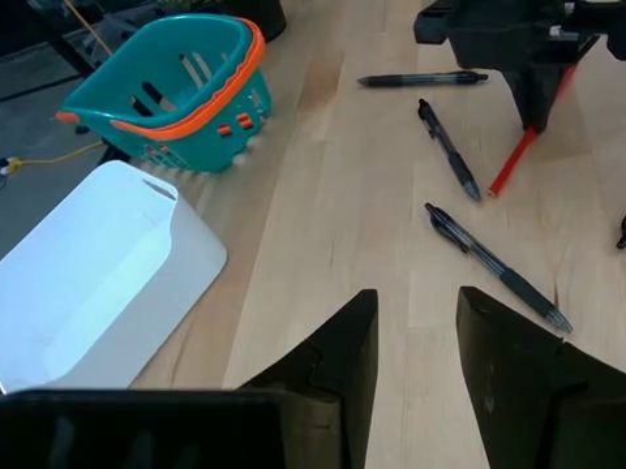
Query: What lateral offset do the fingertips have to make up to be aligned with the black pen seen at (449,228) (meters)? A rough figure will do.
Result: 0.05 meters right.
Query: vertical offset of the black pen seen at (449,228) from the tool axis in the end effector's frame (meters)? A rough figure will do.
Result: 0.05 meters down.
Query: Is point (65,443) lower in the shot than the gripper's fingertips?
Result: Yes.
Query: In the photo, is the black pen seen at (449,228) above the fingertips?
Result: Yes.
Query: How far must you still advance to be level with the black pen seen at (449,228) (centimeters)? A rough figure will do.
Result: 21 centimeters.
